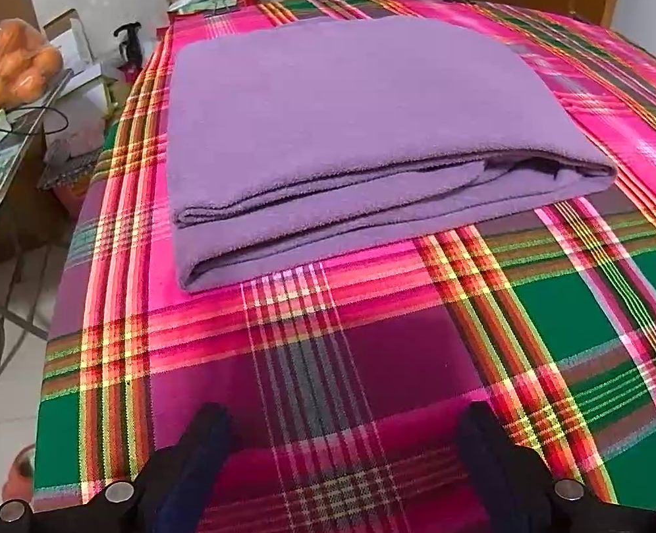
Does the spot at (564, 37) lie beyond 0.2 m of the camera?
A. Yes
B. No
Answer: A
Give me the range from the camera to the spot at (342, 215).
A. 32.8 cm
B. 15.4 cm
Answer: B
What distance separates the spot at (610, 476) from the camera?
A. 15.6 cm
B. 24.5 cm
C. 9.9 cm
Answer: C
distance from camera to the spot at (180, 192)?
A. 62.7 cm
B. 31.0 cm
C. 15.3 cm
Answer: C
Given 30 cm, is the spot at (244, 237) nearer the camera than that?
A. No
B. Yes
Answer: B
